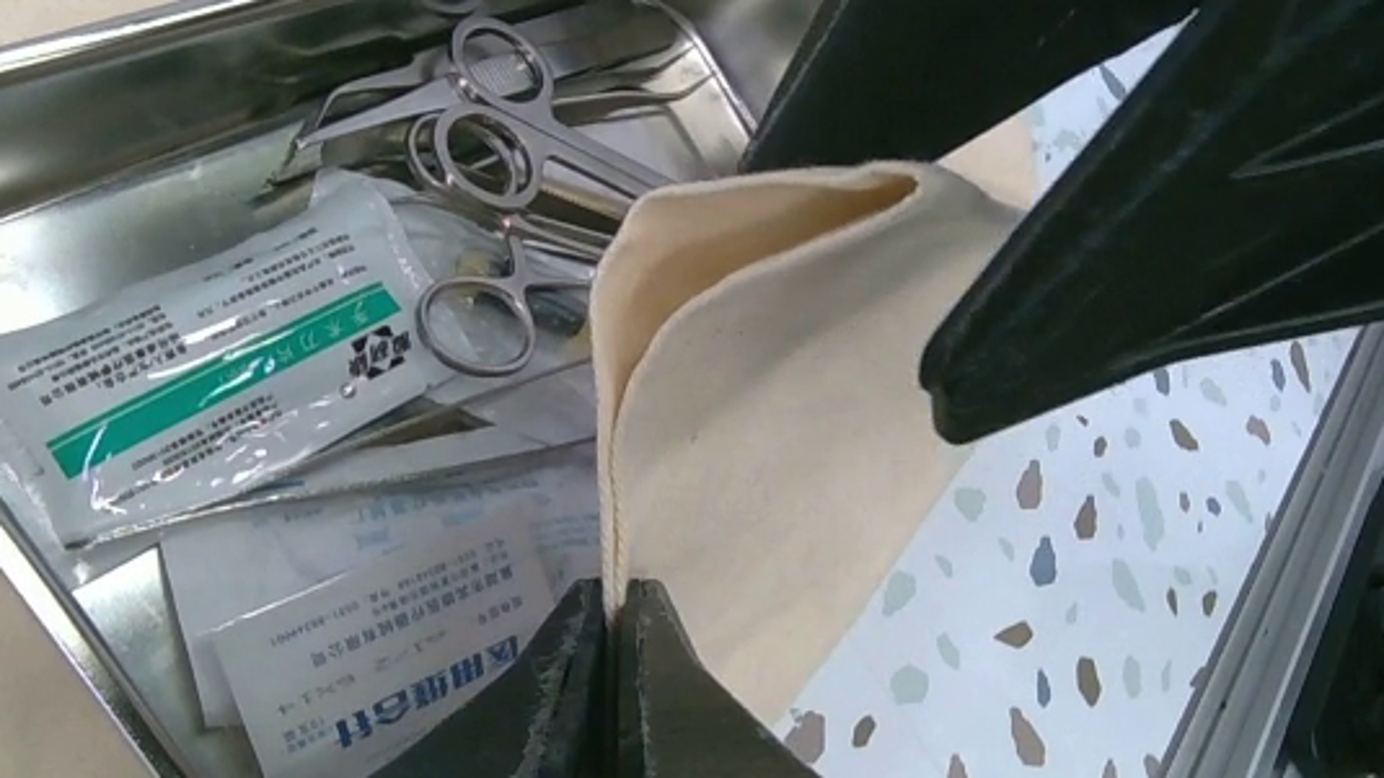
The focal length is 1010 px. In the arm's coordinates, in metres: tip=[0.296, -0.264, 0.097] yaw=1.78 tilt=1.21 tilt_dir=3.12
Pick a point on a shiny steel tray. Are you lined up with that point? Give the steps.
Shiny steel tray: at (14, 184)
Spot straight below the gripper: (464, 634)
Gap right in the picture: about -0.090 m
Gap up in the picture: about 0.078 m
Picture right, in the arm's axes = (cos(yaw), sin(yaw)) = (cos(1.78), sin(1.78)) = (-0.208, 0.978)
Picture up, in the arm's axes = (-sin(yaw), cos(yaw)) = (-0.978, -0.208)
Move = gap right * picture right + gap up * picture up = -0.090 * (-0.208, 0.978) + 0.078 * (-0.978, -0.208) = (-0.058, -0.104) m
Goal = tip + move = (0.296, -0.264) + (-0.058, -0.104) = (0.238, -0.368) m
Length of the move = sqrt((-0.058)^2 + (-0.104)^2) = 0.119 m
Lined up (within 0.02 m)? 0.119 >= 0.02, so no
